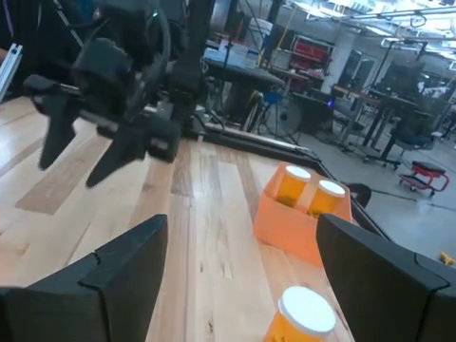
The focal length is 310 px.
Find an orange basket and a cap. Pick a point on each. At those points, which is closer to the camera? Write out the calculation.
Orange basket: at (285, 226), depth ≈ 42.3 cm
Cap: at (332, 188), depth ≈ 51.0 cm
Comparison: 42.3 < 51.0
Closer: orange basket
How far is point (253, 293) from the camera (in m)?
0.344
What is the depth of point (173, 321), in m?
0.283
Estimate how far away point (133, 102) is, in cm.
34.9
